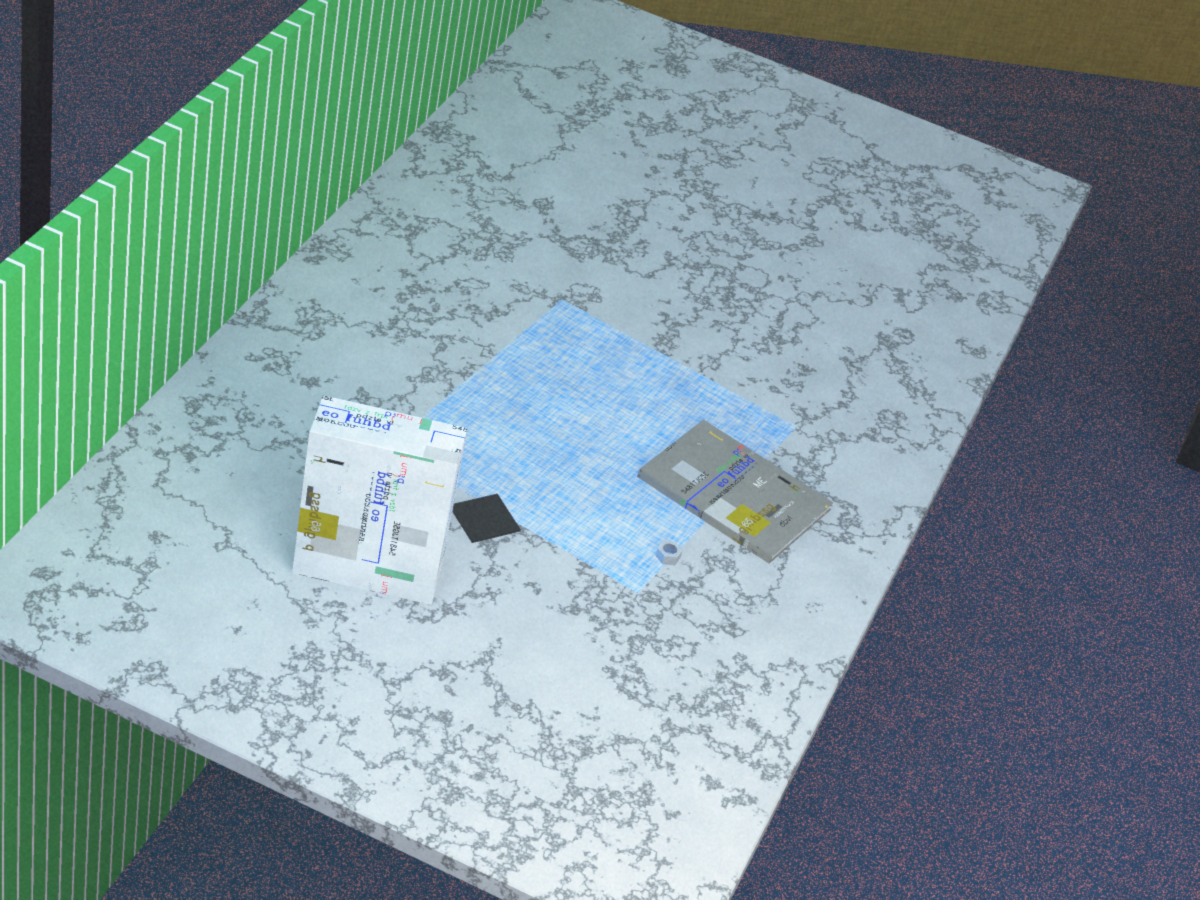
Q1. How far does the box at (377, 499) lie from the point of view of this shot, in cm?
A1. about 244cm

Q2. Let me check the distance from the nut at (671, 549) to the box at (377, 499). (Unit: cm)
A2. about 39cm

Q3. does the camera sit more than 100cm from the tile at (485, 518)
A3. yes

